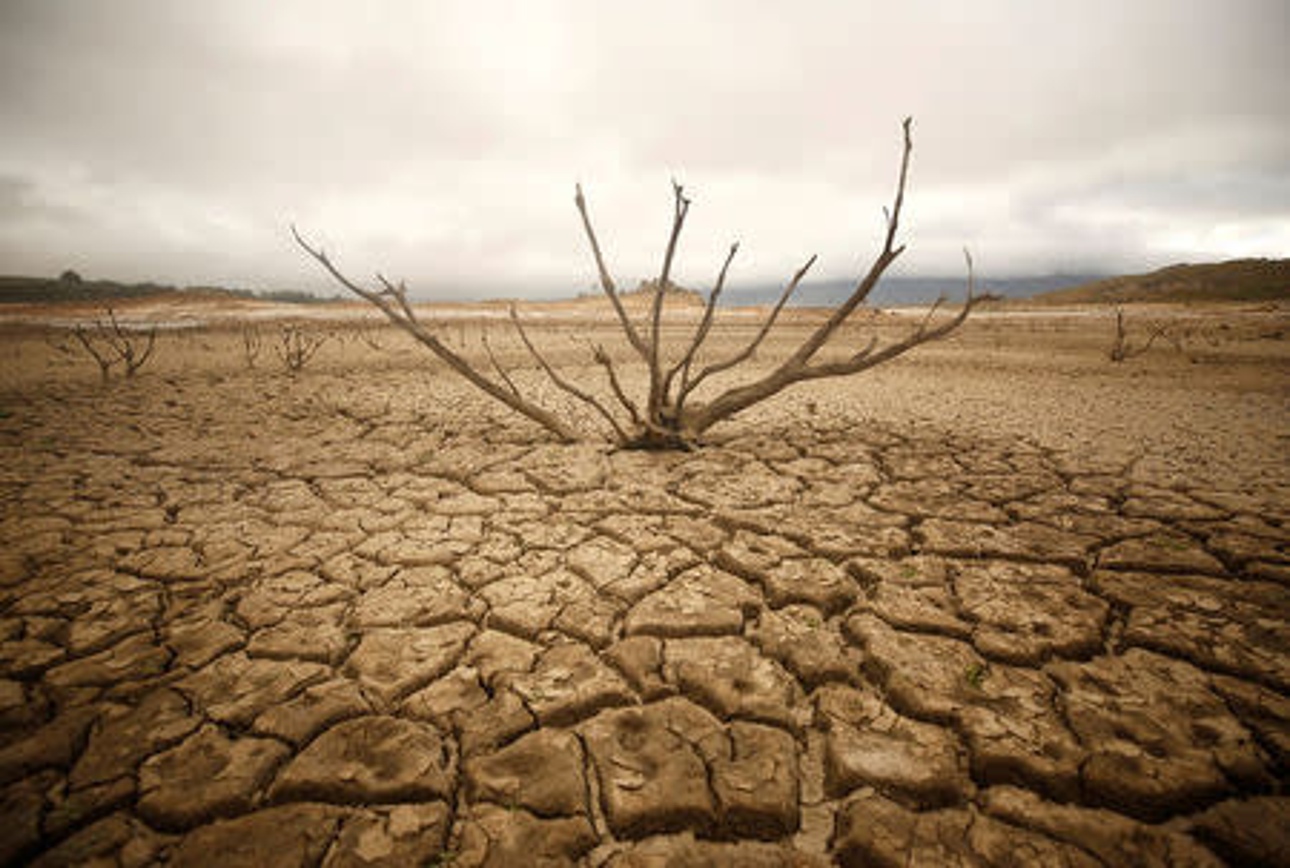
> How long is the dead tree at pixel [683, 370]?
335.0cm
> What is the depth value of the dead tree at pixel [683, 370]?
305.2cm
